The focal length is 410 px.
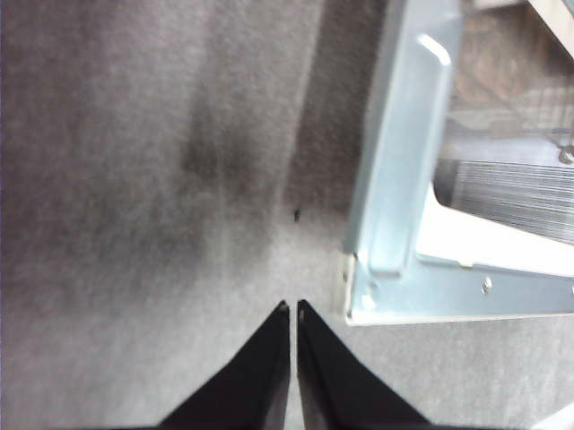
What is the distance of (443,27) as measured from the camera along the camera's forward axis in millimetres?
124

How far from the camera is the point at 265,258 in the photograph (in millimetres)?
155

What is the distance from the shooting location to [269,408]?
0.08m

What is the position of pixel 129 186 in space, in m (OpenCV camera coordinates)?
(-0.048, -0.008, 0.120)

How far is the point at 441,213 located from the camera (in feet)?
0.48

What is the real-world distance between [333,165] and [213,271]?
6.7cm

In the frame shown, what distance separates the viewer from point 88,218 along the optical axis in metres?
0.12

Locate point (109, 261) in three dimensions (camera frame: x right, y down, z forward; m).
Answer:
(-0.054, 0.013, 0.120)

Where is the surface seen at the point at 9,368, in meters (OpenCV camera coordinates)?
(-0.075, 0.041, 0.107)

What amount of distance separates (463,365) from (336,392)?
0.23m

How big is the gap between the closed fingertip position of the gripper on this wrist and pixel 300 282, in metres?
0.04

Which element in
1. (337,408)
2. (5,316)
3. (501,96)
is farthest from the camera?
(501,96)

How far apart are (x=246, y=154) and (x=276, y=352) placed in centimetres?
7.6

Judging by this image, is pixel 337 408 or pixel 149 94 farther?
pixel 149 94

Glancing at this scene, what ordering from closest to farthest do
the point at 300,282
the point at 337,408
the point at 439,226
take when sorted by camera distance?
the point at 337,408
the point at 439,226
the point at 300,282

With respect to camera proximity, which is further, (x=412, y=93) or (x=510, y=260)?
(x=510, y=260)

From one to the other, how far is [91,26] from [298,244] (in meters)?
0.10

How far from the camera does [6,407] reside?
0.11m

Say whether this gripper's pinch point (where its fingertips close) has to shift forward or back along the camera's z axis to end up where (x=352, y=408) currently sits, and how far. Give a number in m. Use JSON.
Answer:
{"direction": "back", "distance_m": 0.053}

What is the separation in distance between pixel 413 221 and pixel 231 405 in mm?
84

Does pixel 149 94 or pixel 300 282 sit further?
pixel 300 282

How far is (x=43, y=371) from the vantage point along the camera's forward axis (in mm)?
113

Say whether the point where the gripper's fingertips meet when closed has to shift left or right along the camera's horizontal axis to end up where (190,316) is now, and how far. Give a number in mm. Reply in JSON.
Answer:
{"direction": "left", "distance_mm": 36}

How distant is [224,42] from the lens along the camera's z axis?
133mm

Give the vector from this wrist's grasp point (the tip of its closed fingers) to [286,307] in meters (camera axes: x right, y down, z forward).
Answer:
(-0.003, -0.004, -0.009)

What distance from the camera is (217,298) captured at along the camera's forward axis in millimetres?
144

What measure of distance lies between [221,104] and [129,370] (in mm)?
90
